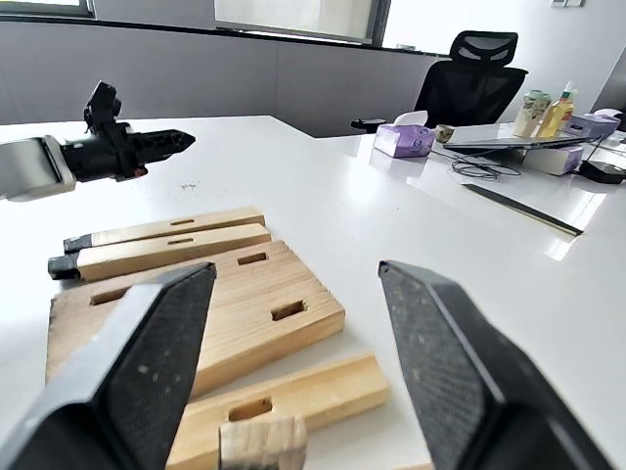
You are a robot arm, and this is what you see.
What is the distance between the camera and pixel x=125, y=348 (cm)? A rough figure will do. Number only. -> 6
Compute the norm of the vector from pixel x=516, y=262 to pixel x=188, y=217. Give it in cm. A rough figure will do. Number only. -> 45
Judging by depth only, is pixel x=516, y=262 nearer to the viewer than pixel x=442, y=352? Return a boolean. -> False
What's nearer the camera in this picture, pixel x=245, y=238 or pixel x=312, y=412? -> pixel x=312, y=412
